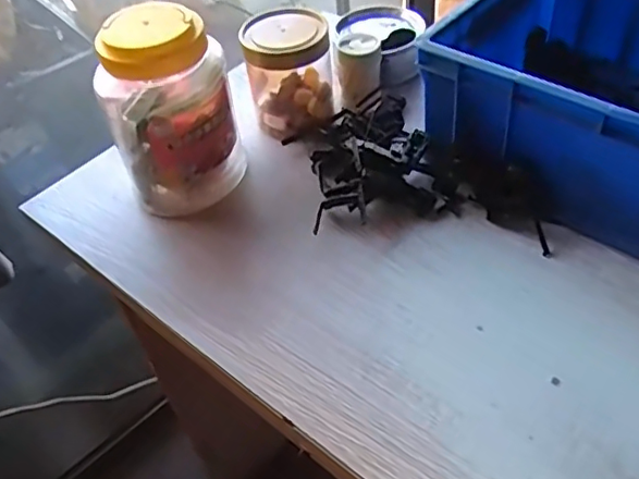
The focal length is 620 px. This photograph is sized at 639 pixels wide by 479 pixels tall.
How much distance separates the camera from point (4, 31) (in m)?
1.12

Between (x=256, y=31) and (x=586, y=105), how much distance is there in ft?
1.04

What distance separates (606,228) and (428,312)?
16.4 centimetres

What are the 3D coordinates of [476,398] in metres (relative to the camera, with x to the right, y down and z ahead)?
(0.110, 0.112, 0.435)

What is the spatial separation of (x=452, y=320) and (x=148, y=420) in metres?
0.88

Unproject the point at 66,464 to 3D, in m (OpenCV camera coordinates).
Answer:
(-0.455, 0.405, 1.131)

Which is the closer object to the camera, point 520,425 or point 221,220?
point 520,425

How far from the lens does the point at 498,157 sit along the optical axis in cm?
53.7

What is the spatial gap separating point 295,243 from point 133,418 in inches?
31.30

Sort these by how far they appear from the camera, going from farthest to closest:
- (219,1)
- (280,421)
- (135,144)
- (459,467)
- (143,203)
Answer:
(219,1) → (143,203) → (135,144) → (280,421) → (459,467)

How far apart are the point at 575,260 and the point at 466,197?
11.1 centimetres

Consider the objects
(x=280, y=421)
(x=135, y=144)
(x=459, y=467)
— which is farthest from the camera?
(x=135, y=144)

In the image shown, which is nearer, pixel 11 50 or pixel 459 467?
pixel 459 467

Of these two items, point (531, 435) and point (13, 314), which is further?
point (13, 314)

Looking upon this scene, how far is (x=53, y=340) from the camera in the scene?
128.4 cm

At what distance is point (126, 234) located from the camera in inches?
22.72

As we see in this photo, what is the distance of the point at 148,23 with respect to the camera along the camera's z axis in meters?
0.50

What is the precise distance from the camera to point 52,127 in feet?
3.75

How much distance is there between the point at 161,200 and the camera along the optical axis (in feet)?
1.92

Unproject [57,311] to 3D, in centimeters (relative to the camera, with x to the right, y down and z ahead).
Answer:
(-52.2, 14.4, 124.6)

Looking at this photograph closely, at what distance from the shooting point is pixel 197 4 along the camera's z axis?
108.0 centimetres

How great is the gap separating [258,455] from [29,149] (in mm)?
723

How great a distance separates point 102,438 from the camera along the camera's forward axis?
45.51 inches
